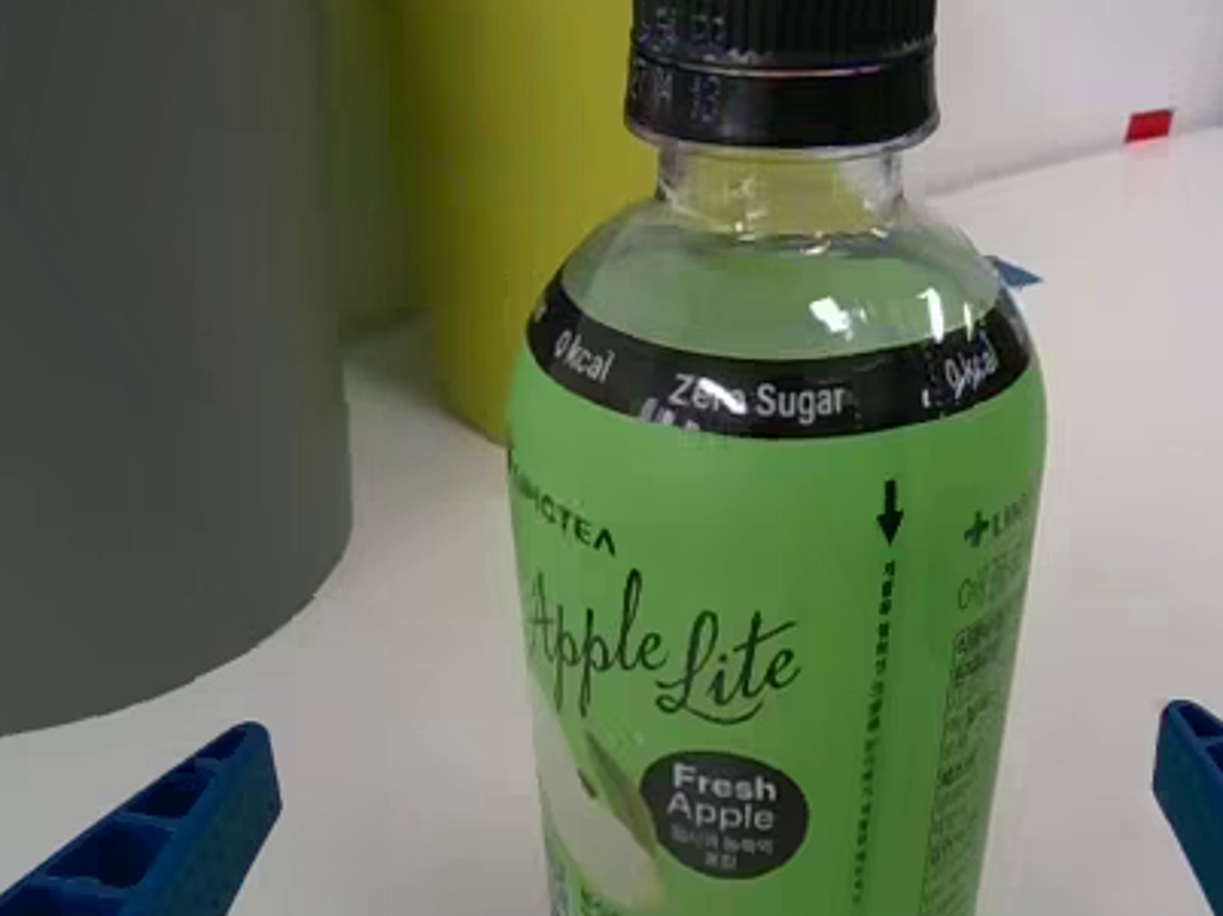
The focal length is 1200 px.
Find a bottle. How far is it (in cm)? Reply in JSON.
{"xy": [777, 704], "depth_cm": 12.3}
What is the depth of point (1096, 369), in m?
0.484
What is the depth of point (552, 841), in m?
0.158
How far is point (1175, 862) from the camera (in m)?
0.269
